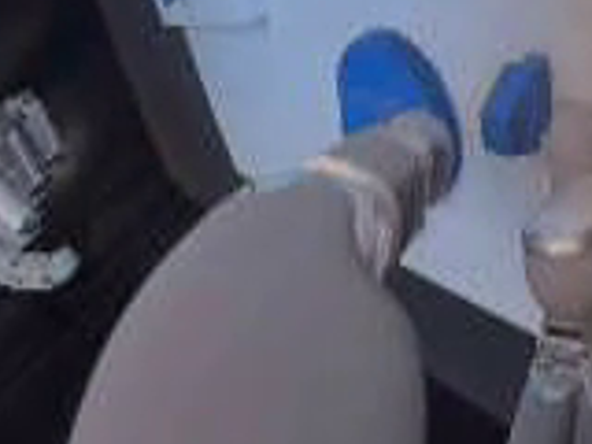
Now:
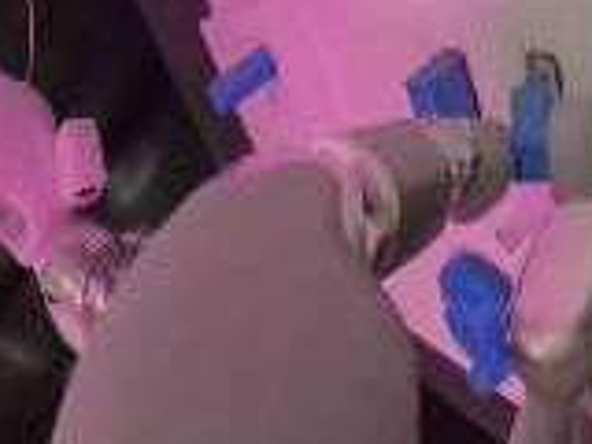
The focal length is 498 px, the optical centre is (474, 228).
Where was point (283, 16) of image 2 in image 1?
out of view
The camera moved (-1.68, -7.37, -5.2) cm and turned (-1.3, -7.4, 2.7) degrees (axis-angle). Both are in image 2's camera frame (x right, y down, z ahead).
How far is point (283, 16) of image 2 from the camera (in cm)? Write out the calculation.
Same point in image 1: out of view, so can't triangulate
Depth ≈ 23.6 cm
